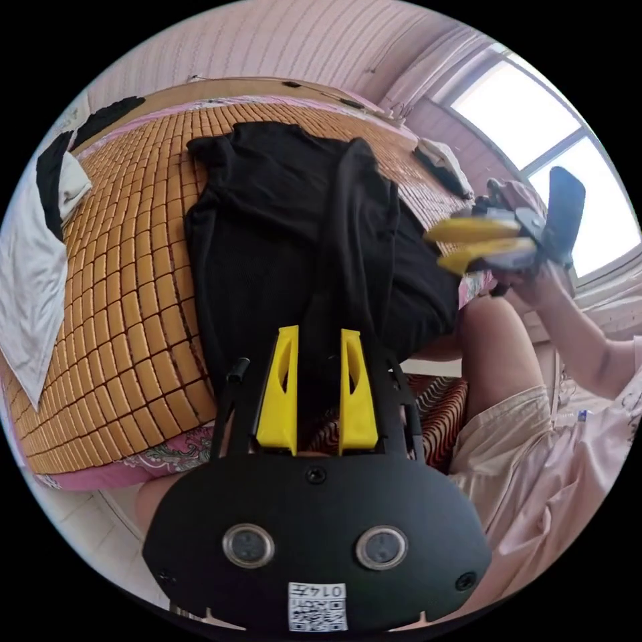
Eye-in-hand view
(1) Point (x=247, y=202) is how far from the camera, in millimetres?
Solution: About 232 millimeters from the camera.
(2) What's the length of the vector from point (x=174, y=244) to point (x=342, y=203), in millimetres?
Solution: I get 280 millimeters.
(3) Need the farther of point (x=342, y=203) and point (x=174, y=244) from the camera.
Solution: The farther one is point (x=342, y=203).
(4) Tell me: point (x=471, y=349) or point (x=258, y=413), which is nearer the camera?
Solution: It looks like point (x=258, y=413) is nearer.
(5) Which lies at a shorter distance from the camera: point (x=184, y=383) or point (x=441, y=406)?
Solution: Point (x=184, y=383) is nearer.
(6) Kindly provide the distance between point (x=441, y=406) and point (x=471, y=349). (Unit: millimetres)
Solution: My estimate is 178 millimeters.
(7) How far does point (x=247, y=202) sit from point (x=258, y=413), in millimetres?
Solution: Straight line: 288 millimeters.
